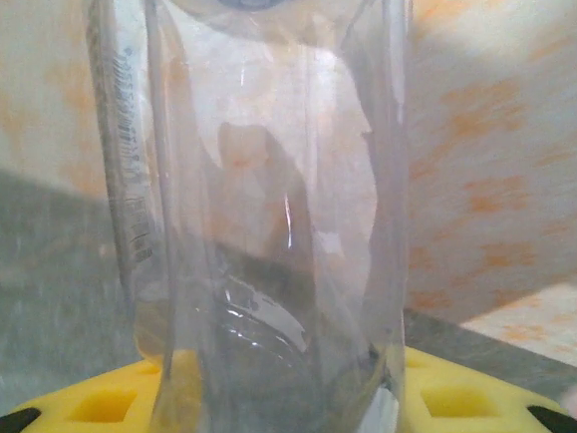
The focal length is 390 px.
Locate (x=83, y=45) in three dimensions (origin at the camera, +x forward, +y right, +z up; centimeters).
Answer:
(28.4, -15.3, 12.7)

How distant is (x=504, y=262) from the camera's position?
41.0 centimetres

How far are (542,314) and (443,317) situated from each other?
11.2 centimetres

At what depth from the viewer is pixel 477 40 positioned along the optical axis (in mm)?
238

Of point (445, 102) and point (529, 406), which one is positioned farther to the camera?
point (445, 102)

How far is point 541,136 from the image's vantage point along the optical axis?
0.283 m

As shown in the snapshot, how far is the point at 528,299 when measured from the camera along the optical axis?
0.459 metres

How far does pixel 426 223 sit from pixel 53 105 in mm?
359

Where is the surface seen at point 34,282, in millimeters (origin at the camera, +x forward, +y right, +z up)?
(375, -250, -65)

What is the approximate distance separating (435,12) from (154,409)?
9.75 inches

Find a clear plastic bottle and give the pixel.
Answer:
(261,226)

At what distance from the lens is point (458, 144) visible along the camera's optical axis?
30.0 centimetres

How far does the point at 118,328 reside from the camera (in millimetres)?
382

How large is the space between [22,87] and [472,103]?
36.0 centimetres

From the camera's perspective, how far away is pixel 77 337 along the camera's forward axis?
14.36 inches

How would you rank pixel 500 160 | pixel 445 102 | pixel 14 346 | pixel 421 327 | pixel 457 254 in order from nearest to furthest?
pixel 445 102 < pixel 500 160 < pixel 14 346 < pixel 457 254 < pixel 421 327

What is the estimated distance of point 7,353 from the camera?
1.110ft

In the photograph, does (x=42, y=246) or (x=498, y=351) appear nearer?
(x=42, y=246)
